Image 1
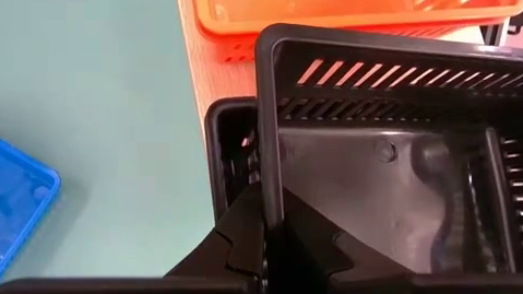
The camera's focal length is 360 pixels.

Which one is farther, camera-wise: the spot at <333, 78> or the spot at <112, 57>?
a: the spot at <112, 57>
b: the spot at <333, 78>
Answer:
a
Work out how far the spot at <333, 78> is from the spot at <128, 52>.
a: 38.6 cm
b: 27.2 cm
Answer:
b
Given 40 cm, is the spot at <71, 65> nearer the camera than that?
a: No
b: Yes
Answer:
b
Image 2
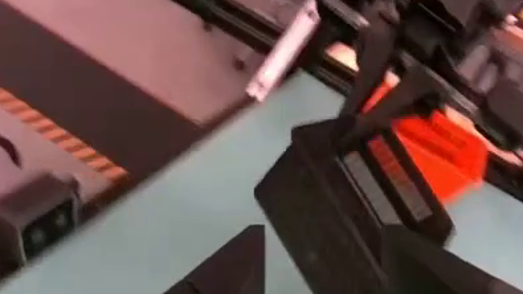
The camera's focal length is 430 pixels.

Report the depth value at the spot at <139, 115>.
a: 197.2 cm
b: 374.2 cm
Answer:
a
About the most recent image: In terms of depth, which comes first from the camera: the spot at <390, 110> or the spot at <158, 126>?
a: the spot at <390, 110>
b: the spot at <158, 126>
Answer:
a
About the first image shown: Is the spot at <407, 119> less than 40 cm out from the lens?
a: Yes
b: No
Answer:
a
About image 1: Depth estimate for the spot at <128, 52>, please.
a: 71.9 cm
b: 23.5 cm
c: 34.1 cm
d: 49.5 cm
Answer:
c
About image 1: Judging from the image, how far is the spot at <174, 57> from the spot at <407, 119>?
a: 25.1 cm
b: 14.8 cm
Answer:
a
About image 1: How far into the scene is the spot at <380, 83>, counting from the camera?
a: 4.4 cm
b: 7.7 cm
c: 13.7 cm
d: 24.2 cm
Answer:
c
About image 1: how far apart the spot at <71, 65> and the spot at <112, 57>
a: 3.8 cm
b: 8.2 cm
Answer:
a
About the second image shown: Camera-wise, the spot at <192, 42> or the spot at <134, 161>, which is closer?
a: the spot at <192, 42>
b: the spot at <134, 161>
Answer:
b
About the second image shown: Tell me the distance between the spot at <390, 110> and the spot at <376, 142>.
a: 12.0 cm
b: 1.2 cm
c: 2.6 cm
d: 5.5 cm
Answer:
c
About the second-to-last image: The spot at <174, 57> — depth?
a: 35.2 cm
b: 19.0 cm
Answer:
a
